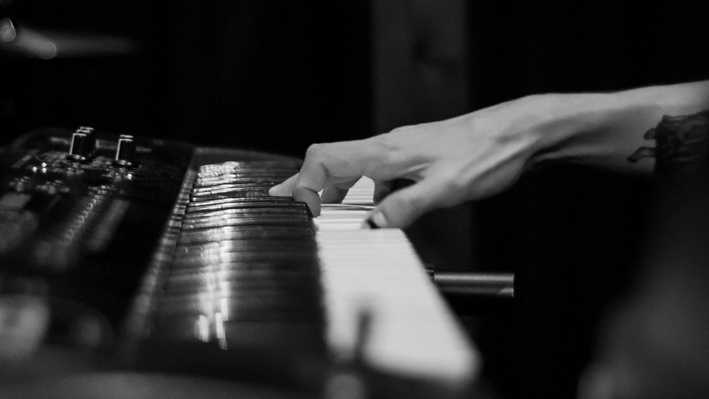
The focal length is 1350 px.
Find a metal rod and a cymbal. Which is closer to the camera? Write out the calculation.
Metal rod: at (476, 283), depth ≈ 104.4 cm
Cymbal: at (15, 45), depth ≈ 194.8 cm
Compare the depths: 104.4 < 194.8
Closer to the camera: metal rod
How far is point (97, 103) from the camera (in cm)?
232.1
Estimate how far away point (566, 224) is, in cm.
180.2
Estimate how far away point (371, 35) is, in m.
2.057
